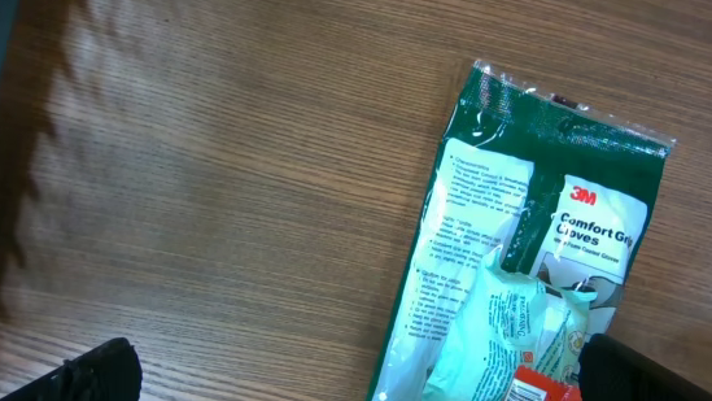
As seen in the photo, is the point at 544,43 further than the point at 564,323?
Yes

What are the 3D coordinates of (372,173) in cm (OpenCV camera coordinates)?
(1.0, -1.6, 24.9)

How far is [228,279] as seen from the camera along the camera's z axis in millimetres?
245

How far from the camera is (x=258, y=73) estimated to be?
0.808 feet

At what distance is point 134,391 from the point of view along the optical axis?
0.091m

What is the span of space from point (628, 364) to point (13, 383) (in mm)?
306

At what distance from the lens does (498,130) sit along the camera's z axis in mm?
242

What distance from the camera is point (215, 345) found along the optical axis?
0.804ft

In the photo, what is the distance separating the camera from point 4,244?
23.9 cm

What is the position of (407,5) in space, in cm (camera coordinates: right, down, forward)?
(3.1, -11.5, 25.1)

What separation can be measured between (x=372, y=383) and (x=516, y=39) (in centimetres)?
22.1

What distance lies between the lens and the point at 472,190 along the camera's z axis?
0.238 meters

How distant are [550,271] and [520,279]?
37mm

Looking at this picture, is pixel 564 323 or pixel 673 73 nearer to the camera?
pixel 564 323

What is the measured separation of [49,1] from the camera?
9.49 inches

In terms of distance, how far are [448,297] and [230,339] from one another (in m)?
0.129

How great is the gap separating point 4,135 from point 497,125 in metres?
0.281

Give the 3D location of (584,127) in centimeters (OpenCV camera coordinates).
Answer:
(13.6, -4.3, 25.0)

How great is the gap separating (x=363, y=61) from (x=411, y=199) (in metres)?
0.086

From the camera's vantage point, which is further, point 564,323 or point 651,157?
point 651,157

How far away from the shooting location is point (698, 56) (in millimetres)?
260
